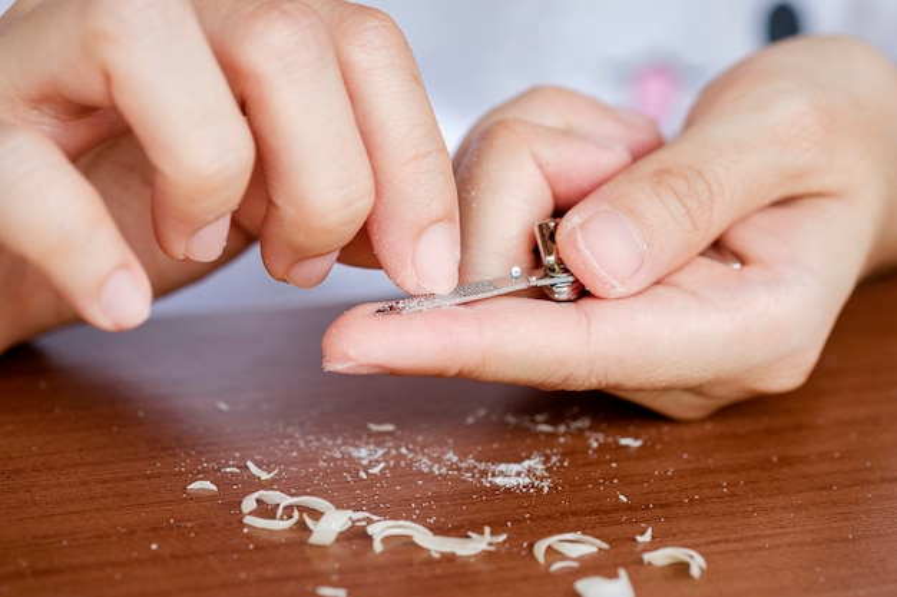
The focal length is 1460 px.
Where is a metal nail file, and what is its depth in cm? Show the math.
Pixel: (507, 284)
Opposite edges: (377, 312), (565, 265)
Apparent size = √((565 - 377)² + (312 - 265)²) = 194 px
Real size ≈ 3.9 cm
Depth = focal length · real size / apparent size = 1460 · 3.9 / 194 = 29.4 cm
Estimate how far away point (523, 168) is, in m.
0.310
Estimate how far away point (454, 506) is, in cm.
25.8
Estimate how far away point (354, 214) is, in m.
0.266
